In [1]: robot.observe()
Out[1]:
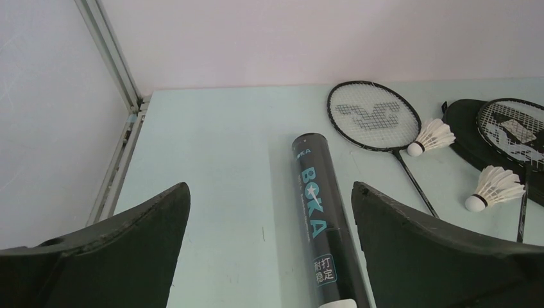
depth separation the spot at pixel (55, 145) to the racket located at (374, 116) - 7.9 inches
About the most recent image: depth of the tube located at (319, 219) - 15.3 inches
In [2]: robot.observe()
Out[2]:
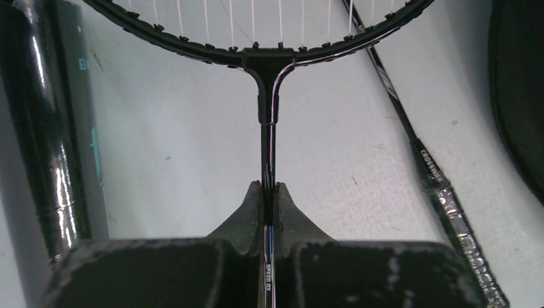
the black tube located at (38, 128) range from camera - 7.4 inches
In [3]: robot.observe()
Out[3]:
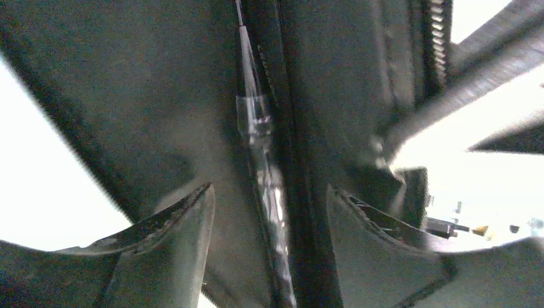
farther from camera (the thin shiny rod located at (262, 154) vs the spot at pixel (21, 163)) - the thin shiny rod located at (262, 154)
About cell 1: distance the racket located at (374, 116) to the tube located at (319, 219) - 12.9 inches
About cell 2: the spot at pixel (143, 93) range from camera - 9.3 inches
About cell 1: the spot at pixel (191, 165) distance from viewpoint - 20.4 inches
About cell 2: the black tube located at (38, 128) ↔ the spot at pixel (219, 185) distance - 5.5 inches
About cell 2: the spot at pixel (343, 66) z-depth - 9.2 inches
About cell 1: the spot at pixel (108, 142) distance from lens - 22.2 inches
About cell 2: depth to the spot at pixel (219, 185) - 10.3 inches
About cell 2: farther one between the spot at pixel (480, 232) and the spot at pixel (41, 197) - the spot at pixel (480, 232)
